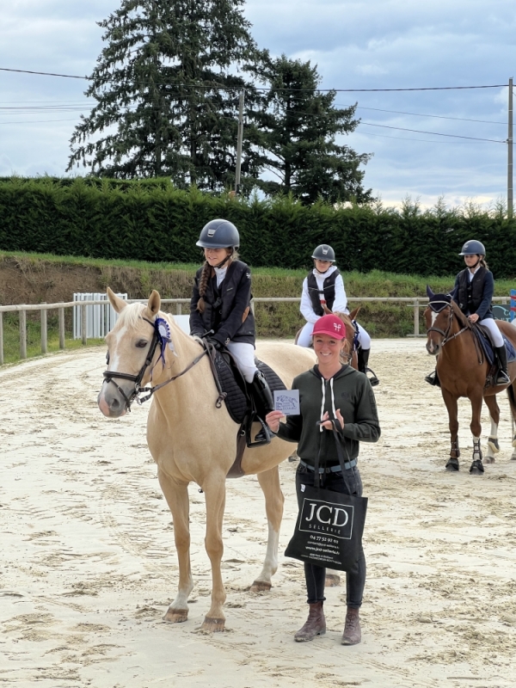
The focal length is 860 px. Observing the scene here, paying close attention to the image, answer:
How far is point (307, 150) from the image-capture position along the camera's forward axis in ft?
149

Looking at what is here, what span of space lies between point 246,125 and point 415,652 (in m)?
41.7

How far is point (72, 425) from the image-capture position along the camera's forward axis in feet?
38.2

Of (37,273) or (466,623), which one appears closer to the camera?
(466,623)

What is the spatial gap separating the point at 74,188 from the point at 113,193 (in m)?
1.37

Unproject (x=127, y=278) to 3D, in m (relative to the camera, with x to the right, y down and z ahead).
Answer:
(-4.14, -2.09, 27.25)

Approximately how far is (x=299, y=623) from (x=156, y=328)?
185 cm

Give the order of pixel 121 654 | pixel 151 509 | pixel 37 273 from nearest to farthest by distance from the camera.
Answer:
pixel 121 654
pixel 151 509
pixel 37 273

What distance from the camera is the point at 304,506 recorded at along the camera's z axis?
4.51 meters

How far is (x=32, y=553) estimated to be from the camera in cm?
610

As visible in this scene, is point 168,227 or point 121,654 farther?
point 168,227

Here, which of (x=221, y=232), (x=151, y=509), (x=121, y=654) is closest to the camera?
(x=121, y=654)

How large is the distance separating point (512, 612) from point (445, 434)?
664 cm

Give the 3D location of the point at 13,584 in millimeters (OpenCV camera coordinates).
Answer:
(-1551, 1524, 5441)

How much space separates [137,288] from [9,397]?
13691 mm

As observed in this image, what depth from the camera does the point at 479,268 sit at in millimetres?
10172

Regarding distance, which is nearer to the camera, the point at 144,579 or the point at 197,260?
the point at 144,579

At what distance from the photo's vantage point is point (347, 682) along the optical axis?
13.2ft

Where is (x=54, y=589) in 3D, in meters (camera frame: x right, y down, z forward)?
(-1.27, 1.53, 5.35)

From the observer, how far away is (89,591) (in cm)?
534

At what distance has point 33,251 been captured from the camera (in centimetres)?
2953

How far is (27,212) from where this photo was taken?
29.5 m

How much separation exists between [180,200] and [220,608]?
25880mm
